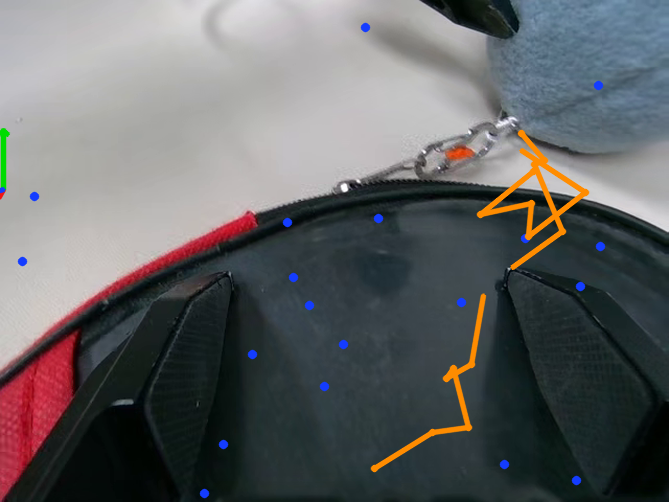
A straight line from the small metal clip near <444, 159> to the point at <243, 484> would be 10.9 cm long.
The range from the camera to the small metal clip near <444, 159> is 13.6 cm.
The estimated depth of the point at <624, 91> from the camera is 11.2 cm.
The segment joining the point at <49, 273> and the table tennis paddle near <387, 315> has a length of 9.7 cm.
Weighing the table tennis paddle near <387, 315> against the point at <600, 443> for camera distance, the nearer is the point at <600, 443>.
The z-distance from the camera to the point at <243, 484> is 8.0 cm.
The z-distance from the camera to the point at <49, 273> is 11.7 cm.
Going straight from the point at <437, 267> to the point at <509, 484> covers 5.0 cm.
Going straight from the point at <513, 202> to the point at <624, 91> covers 4.1 cm.
